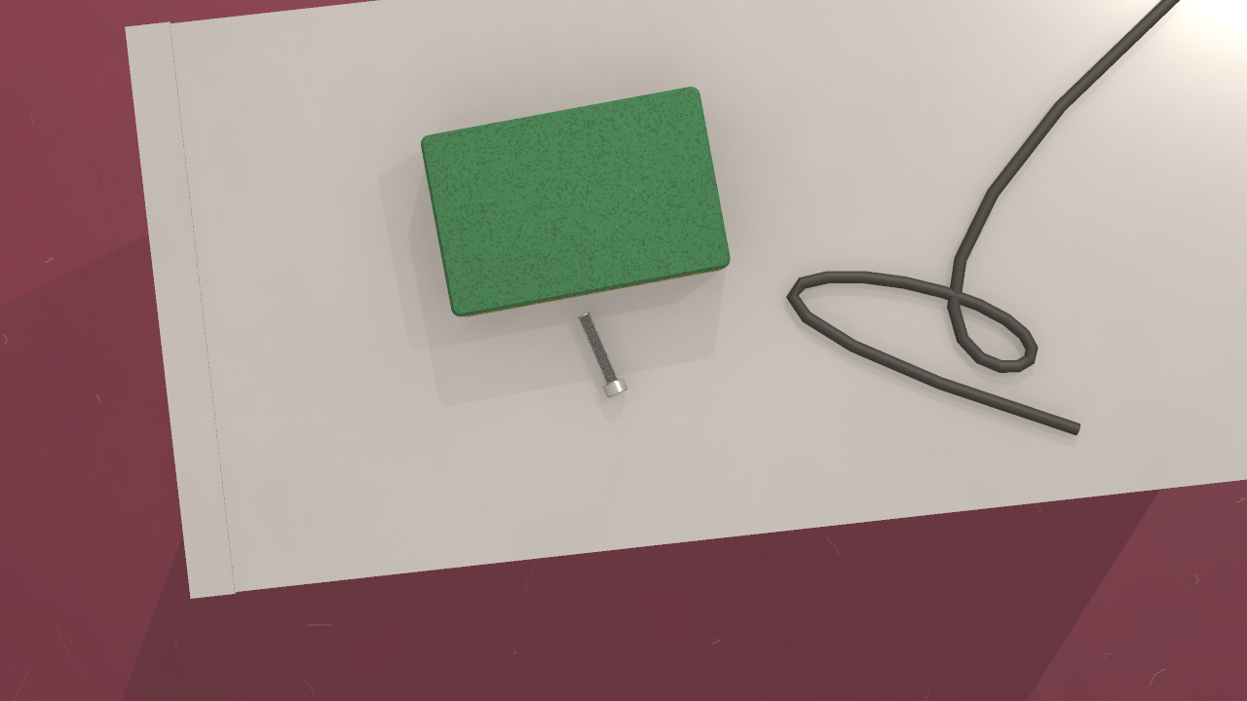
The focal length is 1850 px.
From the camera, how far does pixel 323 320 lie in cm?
62.4

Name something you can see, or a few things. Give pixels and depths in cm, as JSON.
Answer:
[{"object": "bolt", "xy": [602, 358], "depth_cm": 61.8}]

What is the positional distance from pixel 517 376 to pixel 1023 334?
170 mm

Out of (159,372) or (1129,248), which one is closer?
(1129,248)

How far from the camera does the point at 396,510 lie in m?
0.624

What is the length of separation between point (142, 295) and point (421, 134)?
469mm

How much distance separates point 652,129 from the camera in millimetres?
599

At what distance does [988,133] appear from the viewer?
0.623 metres

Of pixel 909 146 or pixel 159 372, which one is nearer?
pixel 909 146

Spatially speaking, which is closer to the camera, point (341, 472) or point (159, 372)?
point (341, 472)

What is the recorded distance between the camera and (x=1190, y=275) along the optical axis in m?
0.623

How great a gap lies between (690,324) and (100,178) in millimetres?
533

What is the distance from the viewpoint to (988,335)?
2.046 ft

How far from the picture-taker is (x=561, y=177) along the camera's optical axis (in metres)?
0.599

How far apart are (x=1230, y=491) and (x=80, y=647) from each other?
0.657 metres

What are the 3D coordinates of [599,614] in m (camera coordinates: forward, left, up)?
(1.045, 0.014, -0.150)

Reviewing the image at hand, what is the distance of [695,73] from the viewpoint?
62.3 centimetres

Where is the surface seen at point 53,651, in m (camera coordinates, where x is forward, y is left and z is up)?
(1.046, 0.323, -0.171)
